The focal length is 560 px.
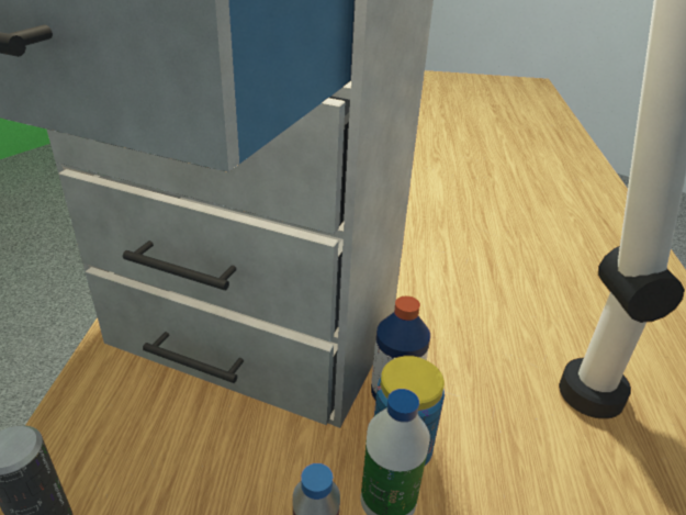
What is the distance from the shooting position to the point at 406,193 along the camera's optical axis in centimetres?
72.2

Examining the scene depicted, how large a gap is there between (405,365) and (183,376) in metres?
0.32

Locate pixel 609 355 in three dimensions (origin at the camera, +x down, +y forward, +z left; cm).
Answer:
(12.0, 69.6, -32.7)

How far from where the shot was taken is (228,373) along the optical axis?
0.67 m

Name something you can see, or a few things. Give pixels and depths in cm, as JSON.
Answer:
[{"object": "bottle", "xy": [316, 494], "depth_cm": 52.4}]

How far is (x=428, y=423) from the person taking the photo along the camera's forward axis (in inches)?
24.00

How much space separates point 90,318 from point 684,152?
191.7 cm

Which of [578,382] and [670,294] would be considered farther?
[578,382]

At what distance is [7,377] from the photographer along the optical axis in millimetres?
1752

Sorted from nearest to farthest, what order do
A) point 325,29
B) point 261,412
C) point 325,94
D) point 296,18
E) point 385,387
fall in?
point 296,18 < point 325,29 < point 325,94 < point 385,387 < point 261,412

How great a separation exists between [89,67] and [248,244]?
0.28m

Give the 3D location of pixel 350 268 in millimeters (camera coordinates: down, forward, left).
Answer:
(11, 567, -8)

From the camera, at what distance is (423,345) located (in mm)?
680

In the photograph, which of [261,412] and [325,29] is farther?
[261,412]

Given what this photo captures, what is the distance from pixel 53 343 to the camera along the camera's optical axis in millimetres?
1881

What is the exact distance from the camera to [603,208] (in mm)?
1208

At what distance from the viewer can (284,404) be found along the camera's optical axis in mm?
706

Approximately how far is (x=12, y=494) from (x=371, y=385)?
41.7 centimetres
